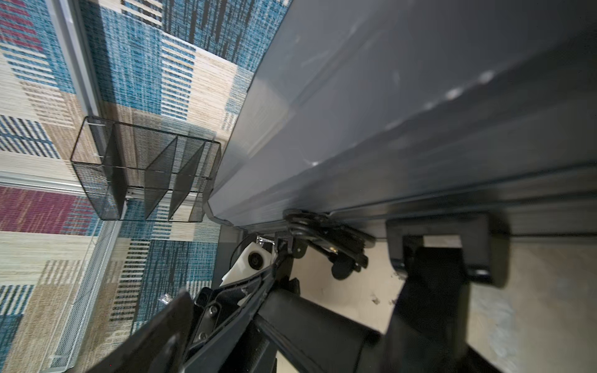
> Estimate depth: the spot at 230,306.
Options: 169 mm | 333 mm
169 mm
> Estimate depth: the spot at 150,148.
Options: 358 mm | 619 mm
619 mm
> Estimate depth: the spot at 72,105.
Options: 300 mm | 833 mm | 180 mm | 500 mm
500 mm
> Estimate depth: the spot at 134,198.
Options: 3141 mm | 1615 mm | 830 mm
830 mm
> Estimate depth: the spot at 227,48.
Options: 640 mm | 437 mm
437 mm
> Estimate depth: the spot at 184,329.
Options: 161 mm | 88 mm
88 mm
